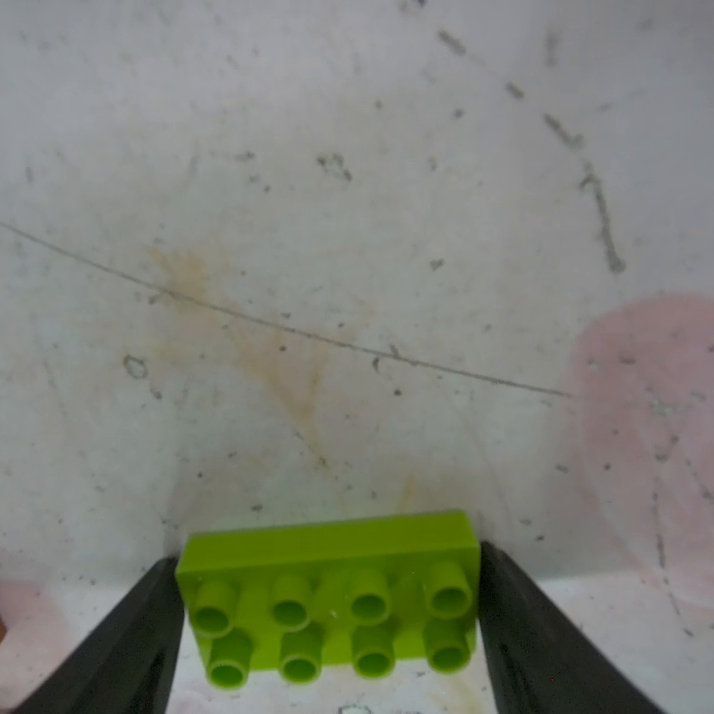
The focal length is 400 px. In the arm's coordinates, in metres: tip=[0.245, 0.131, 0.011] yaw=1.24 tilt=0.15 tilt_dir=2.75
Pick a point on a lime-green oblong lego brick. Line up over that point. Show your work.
Lime-green oblong lego brick: at (329, 612)
Going straight down, the gripper lands at: (328, 577)
Gap right in the image ≈ 0.000 m
Gap up in the image ≈ -0.002 m
Image right, in the arm's axes = (cos(yaw), sin(yaw)) = (cos(1.24), sin(1.24)) = (0.325, 0.946)
Image up, in the arm's axes = (-sin(yaw), cos(yaw)) = (-0.946, 0.325)
Move = gap right · image right + gap up · image up = 0.000 · (0.325, 0.946) + (-0.002) · (-0.946, 0.325) = (0.002, -0.001) m
New position = tip + move = (0.245, 0.131) + (0.002, -0.001) = (0.247, 0.130) m
Distance to move = √(0.002² + (-0.001)²) = 0.002 m
Lined up to begin with (within 0.02 m)? 0.002 < 0.02, so yes
